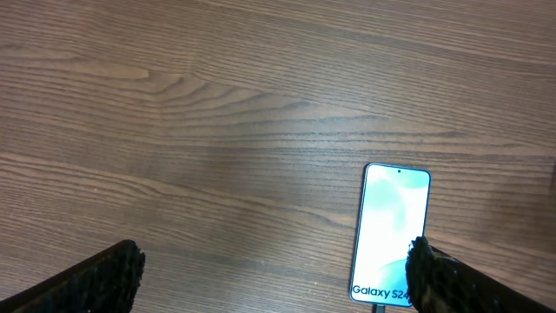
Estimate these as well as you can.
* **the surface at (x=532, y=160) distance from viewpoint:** 0.332m.
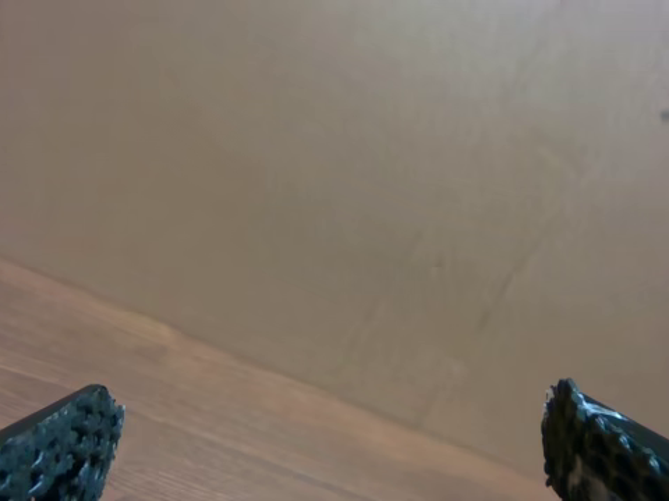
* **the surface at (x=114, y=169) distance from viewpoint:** 0.545m.
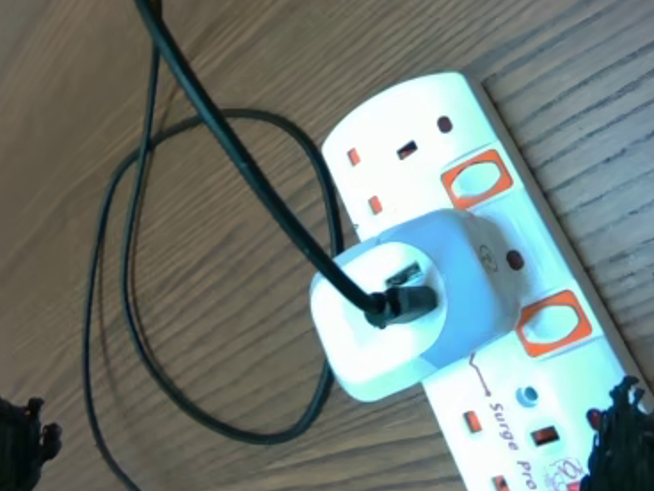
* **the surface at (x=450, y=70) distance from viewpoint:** 0.233m.
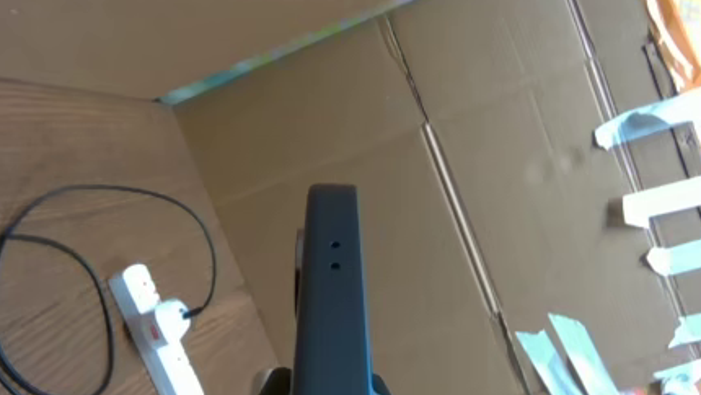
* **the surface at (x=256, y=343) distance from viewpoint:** 0.986m.
